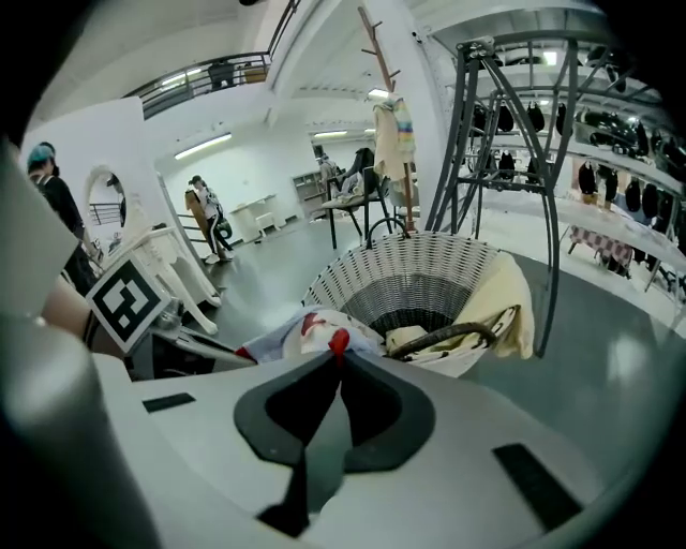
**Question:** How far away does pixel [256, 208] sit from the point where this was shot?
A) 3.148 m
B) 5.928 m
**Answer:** A

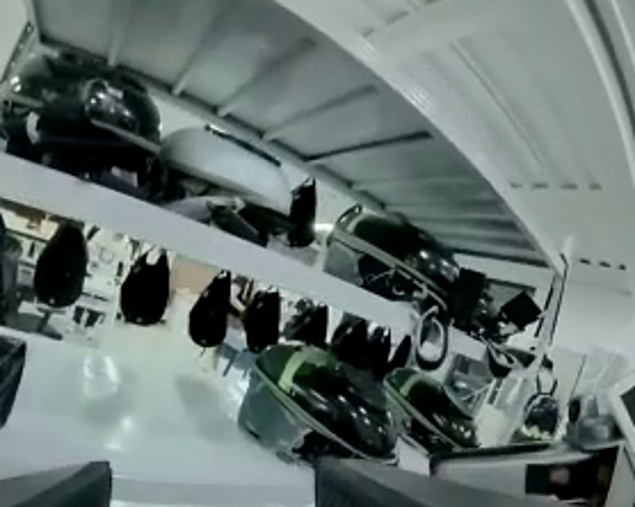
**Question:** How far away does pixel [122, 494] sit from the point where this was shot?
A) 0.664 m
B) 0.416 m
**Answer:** B

